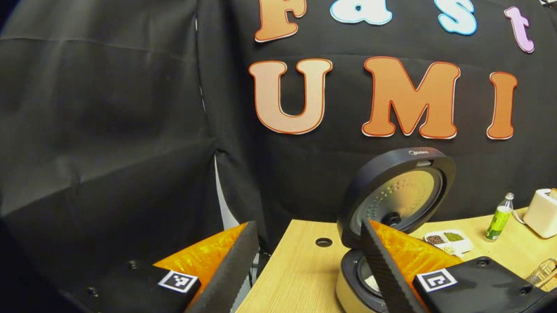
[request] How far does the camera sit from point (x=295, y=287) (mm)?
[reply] 504mm
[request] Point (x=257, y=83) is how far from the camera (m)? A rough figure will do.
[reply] 0.86m
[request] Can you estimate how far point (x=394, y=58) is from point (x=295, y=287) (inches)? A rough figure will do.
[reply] 35in
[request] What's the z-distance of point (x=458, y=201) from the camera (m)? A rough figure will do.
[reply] 0.69m
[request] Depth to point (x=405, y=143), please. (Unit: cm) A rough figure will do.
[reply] 71cm
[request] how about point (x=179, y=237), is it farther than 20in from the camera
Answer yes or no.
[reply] yes
